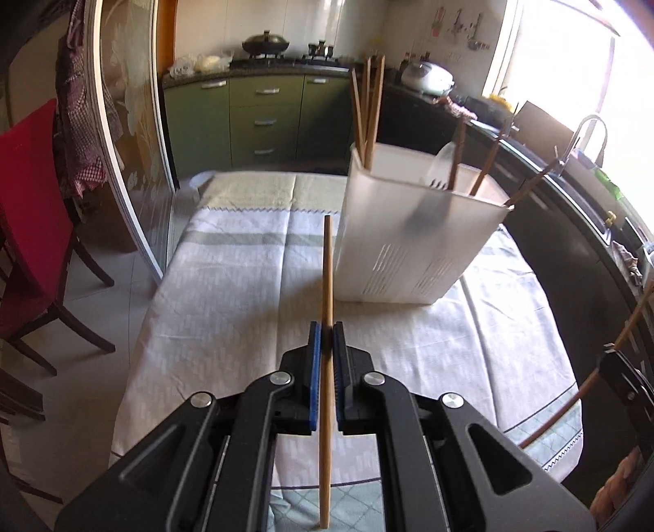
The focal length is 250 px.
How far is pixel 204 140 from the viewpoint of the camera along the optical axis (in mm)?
1329

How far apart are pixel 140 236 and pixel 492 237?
1018 millimetres

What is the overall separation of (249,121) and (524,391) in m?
1.736

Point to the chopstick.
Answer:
[327, 262]

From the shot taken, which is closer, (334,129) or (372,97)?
(372,97)

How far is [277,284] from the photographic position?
280mm

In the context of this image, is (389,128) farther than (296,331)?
Yes

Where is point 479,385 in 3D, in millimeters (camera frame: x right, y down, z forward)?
(176, 133, 224)

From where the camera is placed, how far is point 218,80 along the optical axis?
1054 mm

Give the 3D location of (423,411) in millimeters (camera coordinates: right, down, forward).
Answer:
(32, 47, 69)

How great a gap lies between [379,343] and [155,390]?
9.17 inches

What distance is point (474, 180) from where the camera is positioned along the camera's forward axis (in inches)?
8.16

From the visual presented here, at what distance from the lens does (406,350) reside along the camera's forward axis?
247mm

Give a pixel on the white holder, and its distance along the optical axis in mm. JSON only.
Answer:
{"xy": [412, 242], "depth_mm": 200}

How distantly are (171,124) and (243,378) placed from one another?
1587mm

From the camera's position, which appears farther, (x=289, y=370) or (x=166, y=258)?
(x=166, y=258)

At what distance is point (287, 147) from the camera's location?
5.332 ft

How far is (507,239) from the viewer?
41.4 centimetres

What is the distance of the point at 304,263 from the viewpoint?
0.305m
